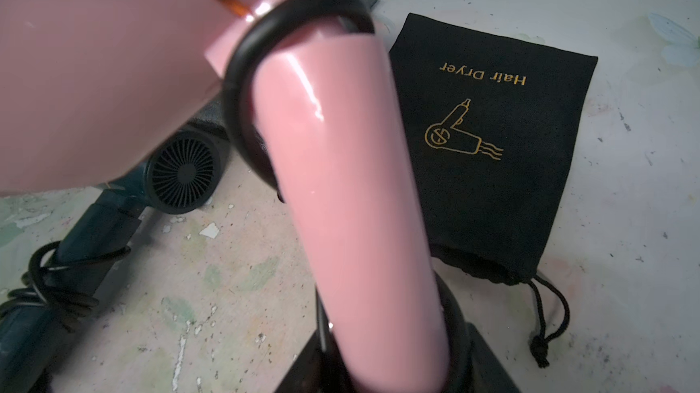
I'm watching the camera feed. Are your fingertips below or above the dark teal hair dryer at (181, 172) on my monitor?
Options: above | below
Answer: below
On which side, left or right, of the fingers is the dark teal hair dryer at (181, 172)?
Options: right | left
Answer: left
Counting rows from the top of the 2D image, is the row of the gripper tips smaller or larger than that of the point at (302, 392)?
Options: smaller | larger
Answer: smaller
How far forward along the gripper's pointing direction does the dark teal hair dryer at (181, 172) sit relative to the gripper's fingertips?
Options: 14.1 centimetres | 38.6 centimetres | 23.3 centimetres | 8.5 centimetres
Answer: 14.1 centimetres
